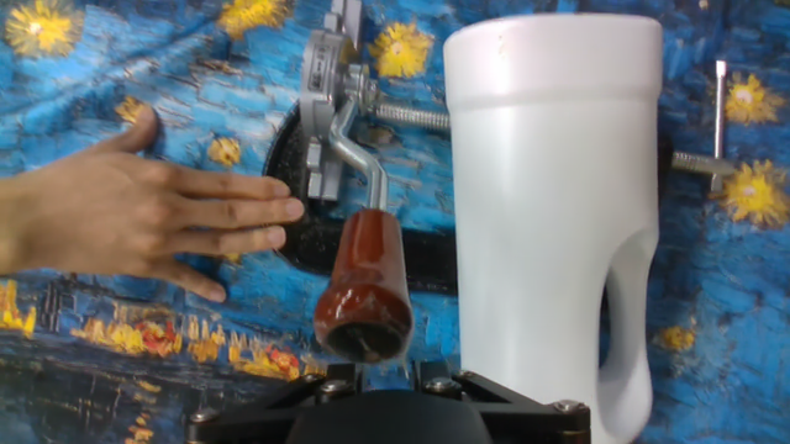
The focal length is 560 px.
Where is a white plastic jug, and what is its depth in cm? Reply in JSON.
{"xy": [552, 75], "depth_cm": 29.7}
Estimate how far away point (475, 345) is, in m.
0.34
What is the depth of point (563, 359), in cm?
31.9
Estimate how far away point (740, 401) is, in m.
0.41
